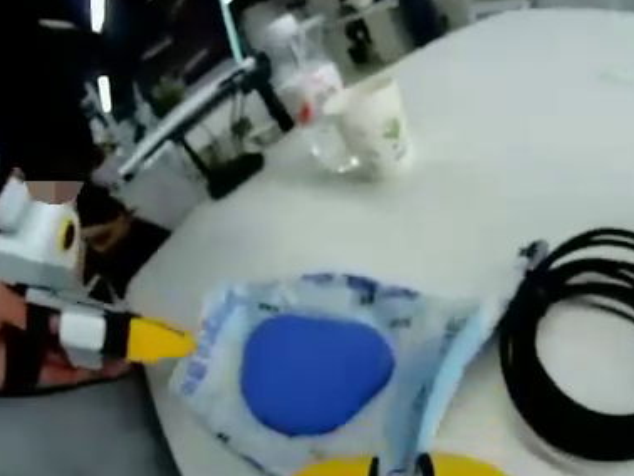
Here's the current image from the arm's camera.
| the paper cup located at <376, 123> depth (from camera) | 28.0 centimeters |
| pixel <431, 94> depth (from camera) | 44.0 centimeters |
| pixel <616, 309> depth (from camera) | 12.4 centimeters |
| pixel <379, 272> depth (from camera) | 23.0 centimeters |
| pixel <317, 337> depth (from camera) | 19.9 centimeters |
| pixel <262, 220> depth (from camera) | 38.6 centimeters |
